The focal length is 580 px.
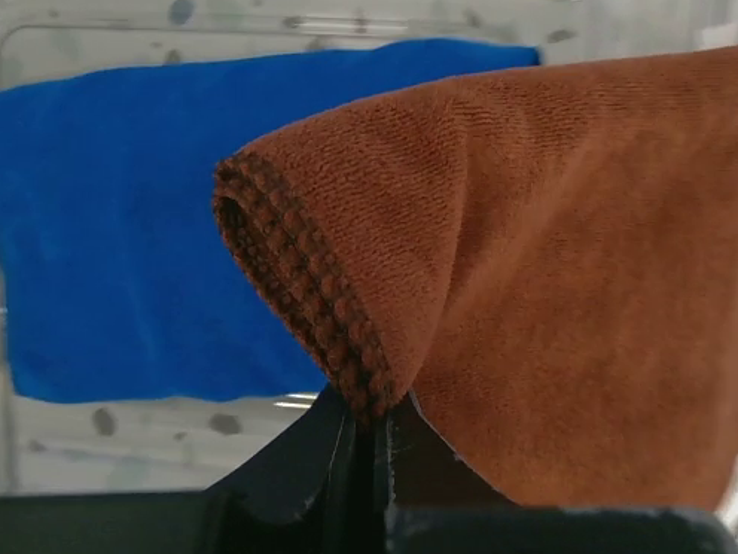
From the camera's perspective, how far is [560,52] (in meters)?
0.286

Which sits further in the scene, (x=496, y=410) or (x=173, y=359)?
(x=173, y=359)

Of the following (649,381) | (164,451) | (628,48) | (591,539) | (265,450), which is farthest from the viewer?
(164,451)

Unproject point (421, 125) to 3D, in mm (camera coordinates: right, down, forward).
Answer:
(11, -32, 124)

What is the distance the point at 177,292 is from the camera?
0.302 metres

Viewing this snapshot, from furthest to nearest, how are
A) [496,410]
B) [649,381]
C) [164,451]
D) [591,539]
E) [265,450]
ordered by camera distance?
[164,451] > [649,381] > [496,410] > [265,450] > [591,539]

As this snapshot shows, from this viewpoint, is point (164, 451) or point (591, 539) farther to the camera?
point (164, 451)

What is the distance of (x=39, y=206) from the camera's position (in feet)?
1.010

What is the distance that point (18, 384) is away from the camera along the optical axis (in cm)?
32.8

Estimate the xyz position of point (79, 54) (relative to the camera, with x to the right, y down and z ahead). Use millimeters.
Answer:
(-158, -122, 324)

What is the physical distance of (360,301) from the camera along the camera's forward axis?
0.359 feet

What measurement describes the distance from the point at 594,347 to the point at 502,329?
0.139 feet

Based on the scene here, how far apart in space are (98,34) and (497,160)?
27.2 cm

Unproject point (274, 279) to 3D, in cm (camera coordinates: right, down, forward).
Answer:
(-1.8, 0.0, 11.4)

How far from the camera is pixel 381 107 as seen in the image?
0.391 feet

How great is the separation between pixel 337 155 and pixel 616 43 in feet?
0.767

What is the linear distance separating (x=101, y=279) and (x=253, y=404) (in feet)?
0.351

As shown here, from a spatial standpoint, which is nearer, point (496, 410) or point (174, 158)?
point (496, 410)

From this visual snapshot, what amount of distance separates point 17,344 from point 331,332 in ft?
0.924

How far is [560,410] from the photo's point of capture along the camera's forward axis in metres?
0.189

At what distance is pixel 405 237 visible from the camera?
0.390 feet

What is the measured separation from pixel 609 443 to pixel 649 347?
1.49 inches

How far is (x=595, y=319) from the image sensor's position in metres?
0.194
